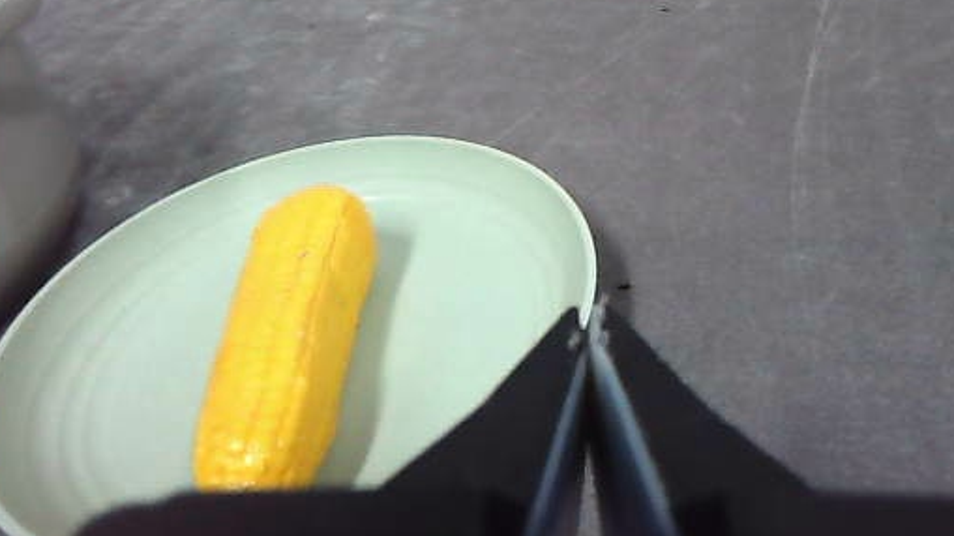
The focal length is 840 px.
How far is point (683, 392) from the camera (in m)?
0.100
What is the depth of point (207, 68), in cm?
51.1
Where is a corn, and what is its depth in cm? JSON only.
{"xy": [268, 415], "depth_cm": 23.2}
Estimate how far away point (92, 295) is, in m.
0.314
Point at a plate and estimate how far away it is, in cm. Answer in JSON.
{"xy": [90, 392], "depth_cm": 28.7}
